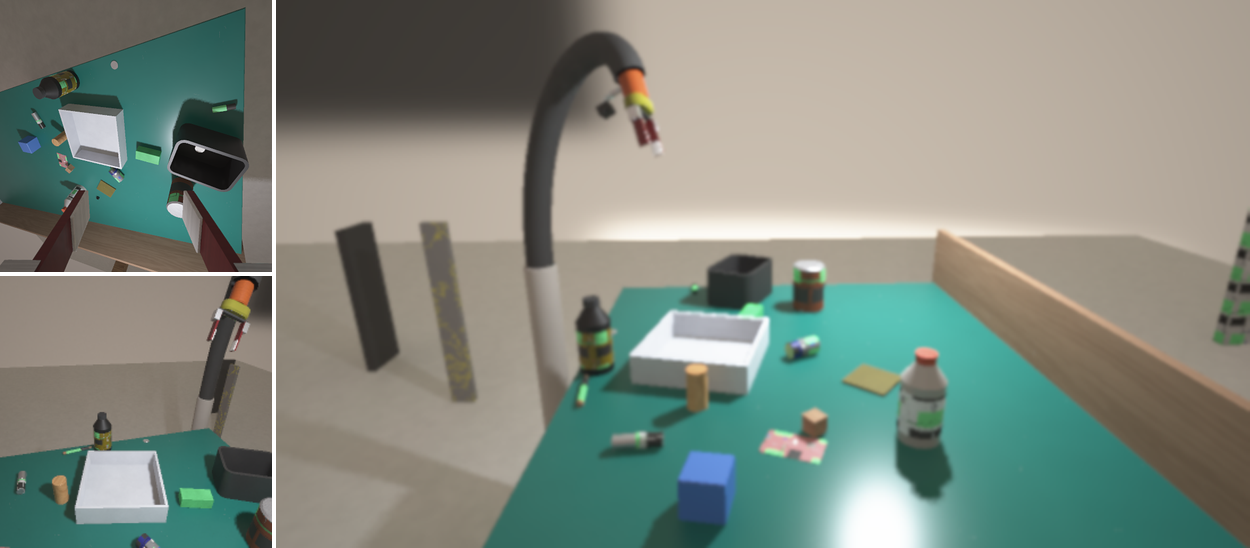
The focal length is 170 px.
In the camera picture, the jaws need to travel toward the battery at 224,108 by going up.
The lateral offset of the bottle at 56,85 from the gripper fingertips is 21 cm to the left.
On the wrist cam picture, the coin at 114,65 is away from where the fingers aim, vertically, by 18 cm up.
Measured left/right from the fingertips, the cap at 199,149 sits 18 cm to the right.
Lining my fingers up with the block at 147,155 takes a sideways move of 4 cm to the right.
To be in line with the can at 177,195, the fingertips should slide 13 cm to the right.
The bin at 206,161 lies roughly 44 cm from the fingertips.
